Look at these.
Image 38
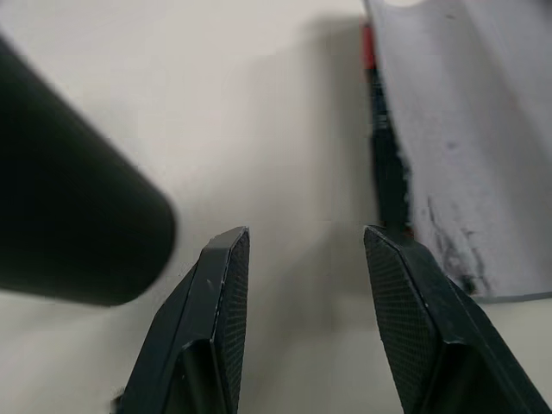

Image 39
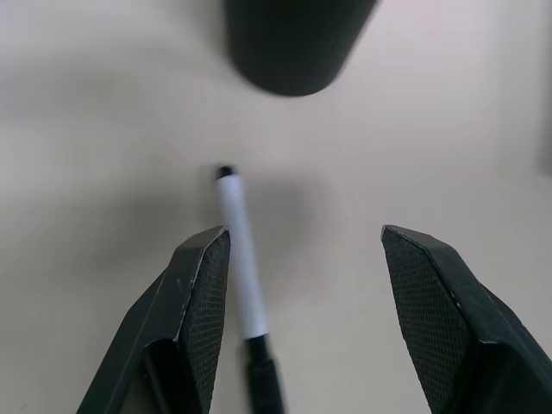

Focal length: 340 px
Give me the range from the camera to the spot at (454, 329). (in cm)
Around 6.3 centimetres.
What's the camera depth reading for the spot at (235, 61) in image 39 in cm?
Around 16.2 centimetres.
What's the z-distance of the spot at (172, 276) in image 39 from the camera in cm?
Around 6.9 centimetres.
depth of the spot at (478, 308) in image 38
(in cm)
Around 6.4 centimetres.
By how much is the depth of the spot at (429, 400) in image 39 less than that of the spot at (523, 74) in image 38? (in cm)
6.3 centimetres.
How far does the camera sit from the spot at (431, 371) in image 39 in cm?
Around 7.2 centimetres.
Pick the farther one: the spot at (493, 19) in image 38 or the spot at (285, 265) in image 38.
The spot at (493, 19) in image 38.
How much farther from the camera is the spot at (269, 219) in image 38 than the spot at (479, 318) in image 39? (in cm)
7.9 centimetres.
